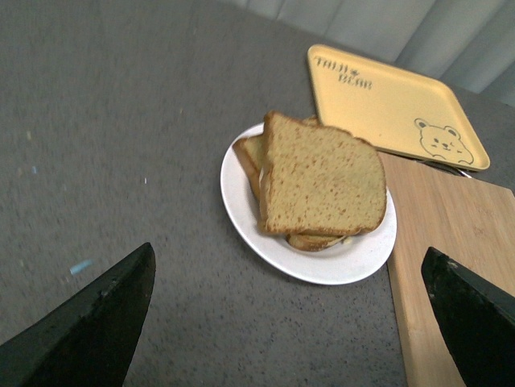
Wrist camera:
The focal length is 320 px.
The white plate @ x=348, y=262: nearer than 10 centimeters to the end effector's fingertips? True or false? false
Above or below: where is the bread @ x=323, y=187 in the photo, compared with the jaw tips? above
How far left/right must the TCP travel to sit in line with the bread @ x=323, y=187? right by 5.3 centimeters
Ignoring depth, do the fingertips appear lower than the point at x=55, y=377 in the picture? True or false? false
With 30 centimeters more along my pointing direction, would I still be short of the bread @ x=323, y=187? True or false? false
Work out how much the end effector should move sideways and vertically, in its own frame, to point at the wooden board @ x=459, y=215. right by 25.7 centimeters and down by 16.4 centimeters
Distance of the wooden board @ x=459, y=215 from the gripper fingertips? approx. 41.0 centimeters
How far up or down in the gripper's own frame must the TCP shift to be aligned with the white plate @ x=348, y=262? down by 14.3 centimeters
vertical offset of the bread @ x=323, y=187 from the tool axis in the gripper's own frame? down by 7.9 centimeters
